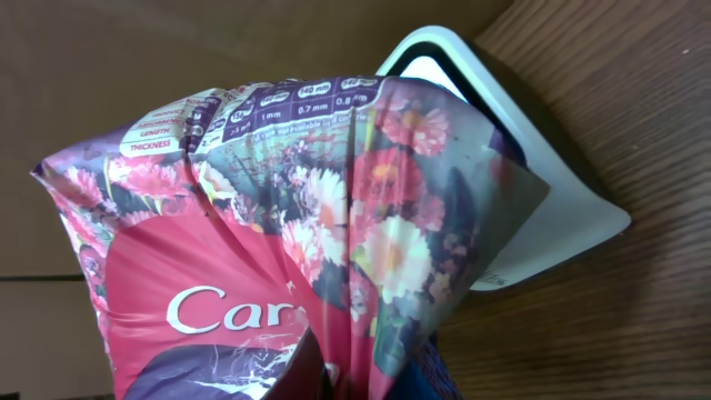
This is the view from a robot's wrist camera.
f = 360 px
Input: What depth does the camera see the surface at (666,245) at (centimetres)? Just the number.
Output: 15.6
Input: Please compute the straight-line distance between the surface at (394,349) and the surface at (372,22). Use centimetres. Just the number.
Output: 21.7
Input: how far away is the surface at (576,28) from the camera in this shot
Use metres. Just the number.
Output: 0.195
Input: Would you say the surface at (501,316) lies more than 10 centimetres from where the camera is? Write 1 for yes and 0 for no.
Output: 1
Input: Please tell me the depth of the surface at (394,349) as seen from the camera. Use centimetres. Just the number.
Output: 7.0
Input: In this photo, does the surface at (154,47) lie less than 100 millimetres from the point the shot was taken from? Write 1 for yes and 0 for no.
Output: 0
